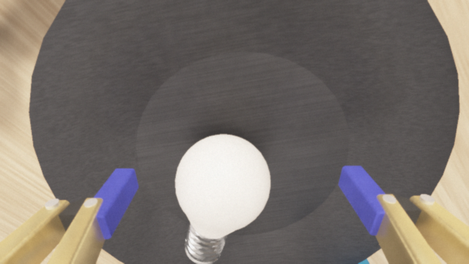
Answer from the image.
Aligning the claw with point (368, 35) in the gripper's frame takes 6 cm right and 6 cm up.
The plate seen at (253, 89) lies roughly 5 cm from the fingertips.
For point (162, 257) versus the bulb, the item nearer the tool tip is the bulb.
